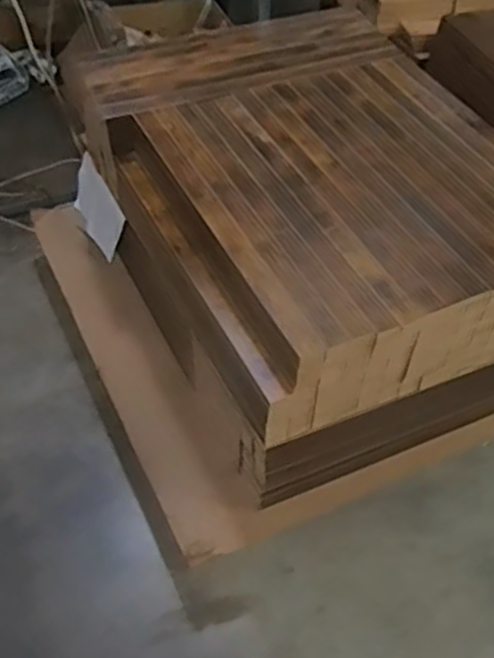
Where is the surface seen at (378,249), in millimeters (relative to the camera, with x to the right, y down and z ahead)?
(237, -142, 1266)

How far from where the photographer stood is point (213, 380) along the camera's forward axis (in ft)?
4.77

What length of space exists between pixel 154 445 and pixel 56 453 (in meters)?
0.29

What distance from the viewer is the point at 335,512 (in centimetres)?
147.3

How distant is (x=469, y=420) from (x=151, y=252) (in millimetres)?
831

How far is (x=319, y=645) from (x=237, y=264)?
2.496 feet

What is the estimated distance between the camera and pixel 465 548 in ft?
4.92

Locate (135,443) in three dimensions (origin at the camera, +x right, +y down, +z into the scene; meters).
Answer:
(-0.254, 0.261, 1.582)

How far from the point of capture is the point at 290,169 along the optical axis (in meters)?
1.43

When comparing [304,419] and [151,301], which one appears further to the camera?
[151,301]

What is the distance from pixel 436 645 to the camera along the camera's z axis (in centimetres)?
133.8

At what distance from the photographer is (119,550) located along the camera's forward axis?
4.854 feet

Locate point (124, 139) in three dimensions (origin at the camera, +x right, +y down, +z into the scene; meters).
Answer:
(-0.270, -0.416, 1.605)

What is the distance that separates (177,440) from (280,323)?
1.686 ft

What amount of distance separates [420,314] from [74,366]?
1055mm

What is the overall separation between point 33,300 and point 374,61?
1.12m

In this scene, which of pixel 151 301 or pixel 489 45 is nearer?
pixel 151 301

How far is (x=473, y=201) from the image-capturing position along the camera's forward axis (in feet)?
4.52

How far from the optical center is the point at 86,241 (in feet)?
6.53

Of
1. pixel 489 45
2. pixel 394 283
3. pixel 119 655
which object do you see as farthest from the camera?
pixel 489 45

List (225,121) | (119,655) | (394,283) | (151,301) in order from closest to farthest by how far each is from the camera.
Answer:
(394,283) → (119,655) → (225,121) → (151,301)

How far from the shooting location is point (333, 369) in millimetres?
1145

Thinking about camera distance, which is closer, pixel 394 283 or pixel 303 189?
pixel 394 283
